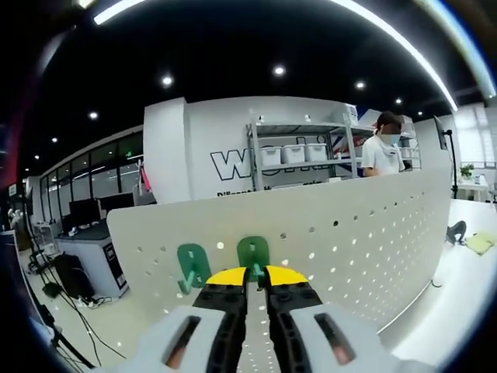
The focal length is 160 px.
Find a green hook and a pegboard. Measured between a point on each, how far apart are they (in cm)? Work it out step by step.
Green hook: pixel (253, 255), depth: about 12.4 cm
Pegboard: pixel (349, 233), depth: about 13.9 cm
Gap in the image plane: about 9.6 cm
Depth gap = 13.9 - 12.4 = 1.5 cm
Distance = sqrt(gap in the image plane^2 + depth gap^2) = sqrt(9.6^2 + 1.5^2) = 9.7 cm
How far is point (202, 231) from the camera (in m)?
0.12
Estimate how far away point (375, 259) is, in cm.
14.8
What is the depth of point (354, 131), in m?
2.37
